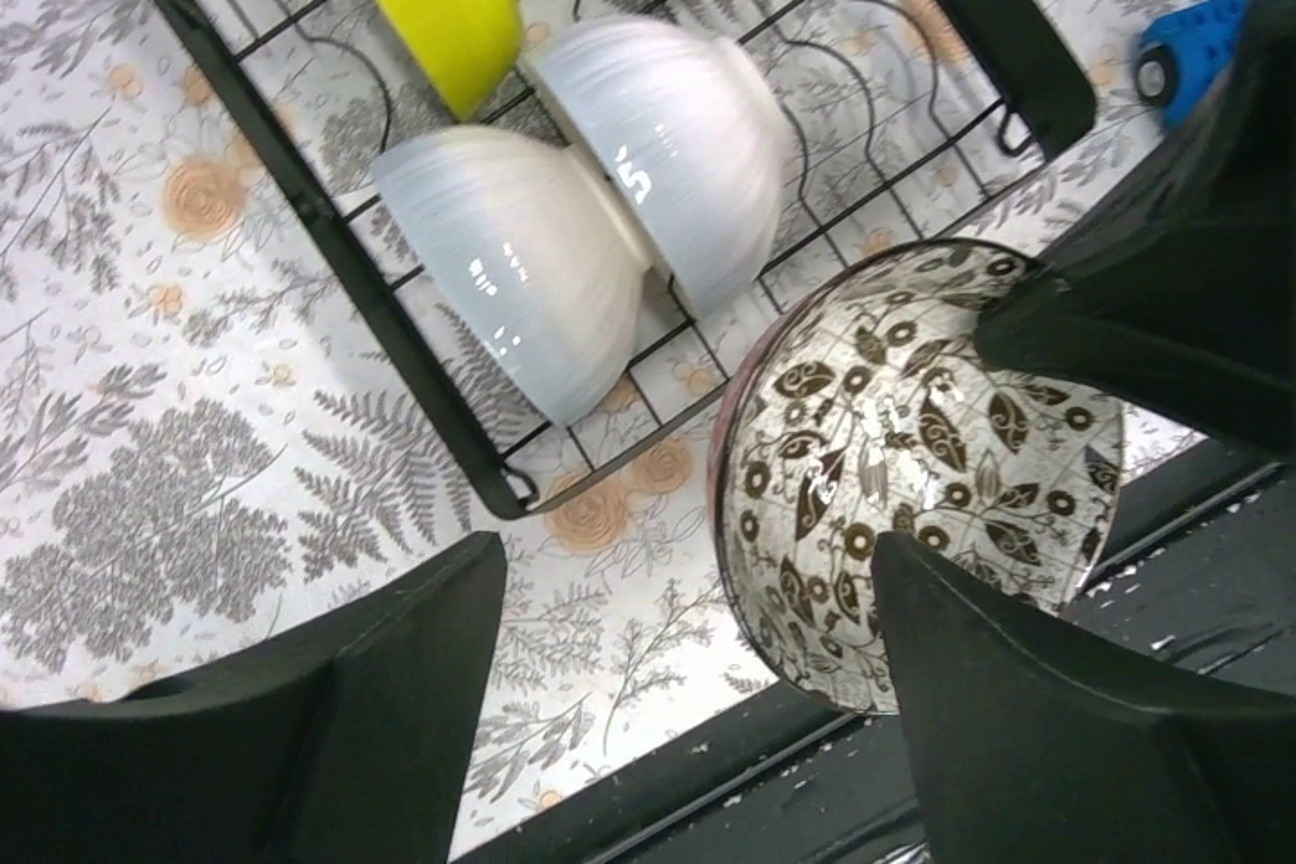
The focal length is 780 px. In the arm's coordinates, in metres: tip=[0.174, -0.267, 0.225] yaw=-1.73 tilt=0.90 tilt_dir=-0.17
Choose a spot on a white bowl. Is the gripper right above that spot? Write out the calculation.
White bowl: pixel (656, 90)
Spot straight below the gripper: (694, 494)
Error right in the image ~ -0.012 m
Error up in the image ~ 0.132 m
Image right, in the arm's axes = (cos(yaw), sin(yaw)) = (cos(-1.73), sin(-1.73)) = (-0.159, -0.987)
Image up, in the arm's axes = (-sin(yaw), cos(yaw)) = (0.987, -0.159)
Move = error right * image right + error up * image up = -0.012 * (-0.159, -0.987) + 0.132 * (0.987, -0.159) = (0.132, -0.009) m
Goal = tip + move = (0.174, -0.267) + (0.132, -0.009) = (0.306, -0.276) m
Length of the move = sqrt(0.132**2 + (-0.009)**2) = 0.132 m
Lined up (within 0.02 m)? 0.132 >= 0.02, so no
